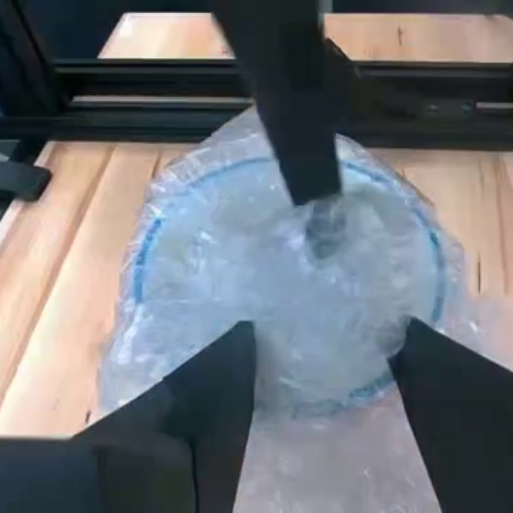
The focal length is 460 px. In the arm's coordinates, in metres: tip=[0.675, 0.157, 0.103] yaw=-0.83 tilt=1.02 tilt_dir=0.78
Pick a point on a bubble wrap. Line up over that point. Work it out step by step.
Bubble wrap: at (285, 308)
Where the gripper would land: (328, 337)
Error right in the picture ~ -0.009 m
Error up in the picture ~ 0.003 m
Picture right, in the arm's axes = (cos(yaw), sin(yaw)) = (cos(-0.83), sin(-0.83)) = (0.675, -0.738)
Picture up, in the arm's axes = (-sin(yaw), cos(yaw)) = (0.738, 0.675)
Move = error right * picture right + error up * picture up = -0.009 * (0.675, -0.738) + 0.003 * (0.738, 0.675) = (-0.004, 0.009) m
Target = tip + move = (0.675, 0.157) + (-0.004, 0.009) = (0.671, 0.166) m
Distance to move = sqrt((-0.004)**2 + 0.009**2) = 0.010 m
Lined up before the move (within 0.02 m)? 0.010 < 0.02, so yes
